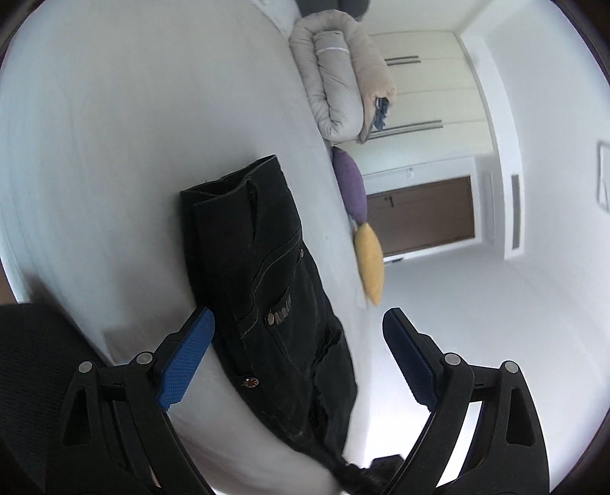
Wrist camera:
Query: What's the depth to point <486, 214>? Report lengths in m.
Result: 2.42 m
Query: I need to know which is nearer the camera, point <421, 216> or point <393, 155>.
Result: Point <393, 155>
Query: Which has more distance from the camera: point <157, 186> or point <405, 409>?
Result: Point <405, 409>
